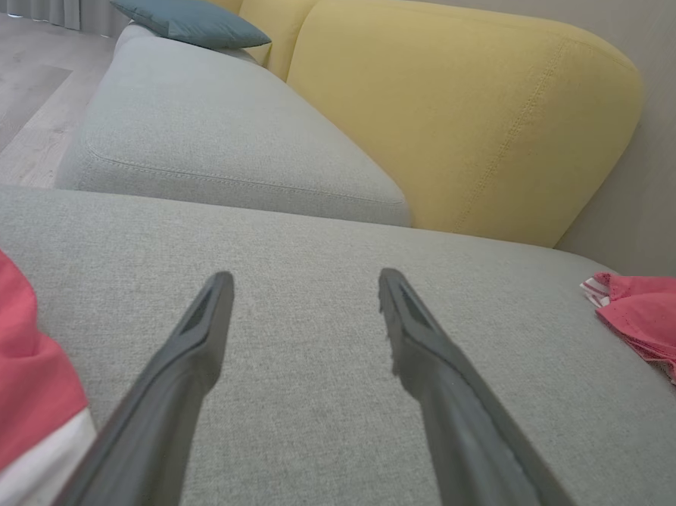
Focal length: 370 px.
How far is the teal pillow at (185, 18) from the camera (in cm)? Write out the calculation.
Physical size ≈ 66.2 cm
Edge pixels: (110, 0), (270, 40)
Size in pixels = √((270 − 110)² + (40 − 0)²) = 165 px
Depth = focal length × physical size / size in pixels = 370 × 66.2 / 165 = 148.4 cm
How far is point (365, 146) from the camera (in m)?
0.89
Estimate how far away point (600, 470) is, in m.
0.20
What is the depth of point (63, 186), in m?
0.48
